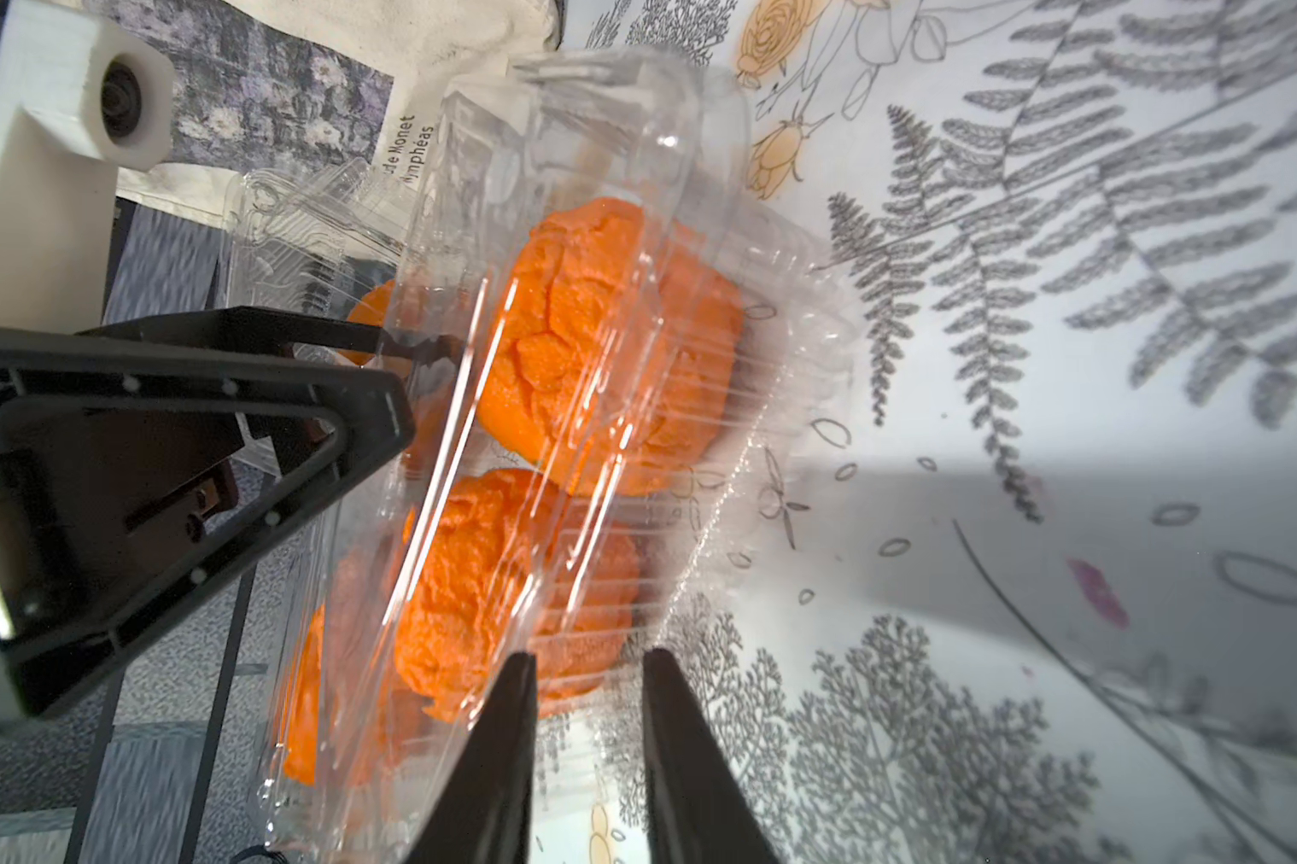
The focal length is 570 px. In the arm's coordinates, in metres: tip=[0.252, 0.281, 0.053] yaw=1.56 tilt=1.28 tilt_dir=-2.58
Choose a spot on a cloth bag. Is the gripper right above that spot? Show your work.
Cloth bag: at (320, 12)
Spot straight below the gripper: (789, 682)
Gap right in the picture ~ -0.172 m
Gap up in the picture ~ 0.325 m
Picture right, in the arm's axes = (cos(yaw), sin(yaw)) = (cos(1.56), sin(1.56)) = (0.011, 1.000)
Picture up, in the arm's axes = (-sin(yaw), cos(yaw)) = (-1.000, 0.011)
Move = gap right * picture right + gap up * picture up = -0.172 * (0.011, 1.000) + 0.325 * (-1.000, 0.011) = (-0.327, -0.168) m
Goal = tip + move = (0.252, 0.281) + (-0.327, -0.168) = (-0.075, 0.113) m
Distance to move = sqrt((-0.327)**2 + (-0.168)**2) = 0.368 m
Lined up (within 0.02 m)? 0.368 >= 0.02, so no
